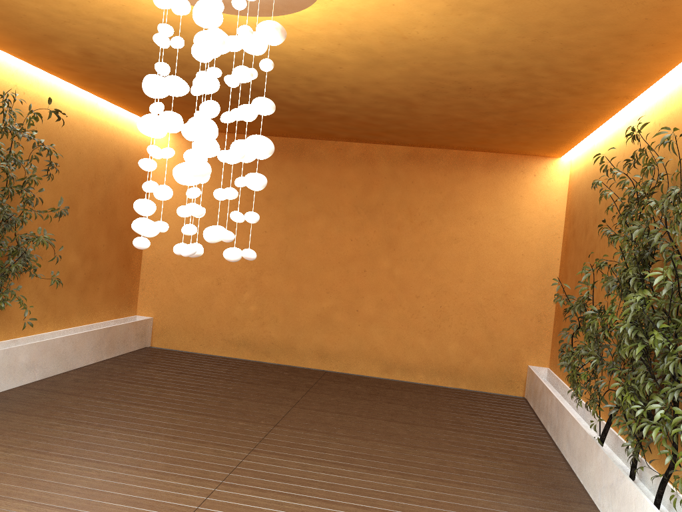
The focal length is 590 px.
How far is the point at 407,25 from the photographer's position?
359cm

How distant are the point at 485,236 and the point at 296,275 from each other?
8.17 ft

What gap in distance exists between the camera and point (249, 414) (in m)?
5.41

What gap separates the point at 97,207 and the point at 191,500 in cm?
444

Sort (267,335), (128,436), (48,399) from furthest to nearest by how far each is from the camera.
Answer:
(267,335)
(48,399)
(128,436)

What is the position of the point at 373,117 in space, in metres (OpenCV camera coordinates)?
(0.34, -1.44, 6.16)

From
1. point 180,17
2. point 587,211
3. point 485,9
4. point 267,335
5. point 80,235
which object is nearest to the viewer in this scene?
point 485,9

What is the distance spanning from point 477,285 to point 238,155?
5157 millimetres

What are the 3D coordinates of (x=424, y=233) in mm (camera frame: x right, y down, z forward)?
(1070, -294, 7560)

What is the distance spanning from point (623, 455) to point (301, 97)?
13.3 feet

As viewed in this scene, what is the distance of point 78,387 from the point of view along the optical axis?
18.7 ft

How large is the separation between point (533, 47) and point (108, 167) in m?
5.25

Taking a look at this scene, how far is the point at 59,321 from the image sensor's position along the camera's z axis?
21.2ft

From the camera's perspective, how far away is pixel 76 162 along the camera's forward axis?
255 inches

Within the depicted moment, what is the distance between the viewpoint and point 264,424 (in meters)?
5.16

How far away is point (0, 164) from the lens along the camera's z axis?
17.6 ft

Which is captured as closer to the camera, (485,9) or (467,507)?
(485,9)

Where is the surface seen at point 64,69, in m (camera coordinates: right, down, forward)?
(-2.57, -1.73, 5.48)

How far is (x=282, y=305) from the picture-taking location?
784 centimetres

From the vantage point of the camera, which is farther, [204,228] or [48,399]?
[204,228]

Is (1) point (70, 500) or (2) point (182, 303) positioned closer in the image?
(1) point (70, 500)

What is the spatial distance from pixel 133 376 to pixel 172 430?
1.82 m

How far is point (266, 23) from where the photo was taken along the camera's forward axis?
3.01 m
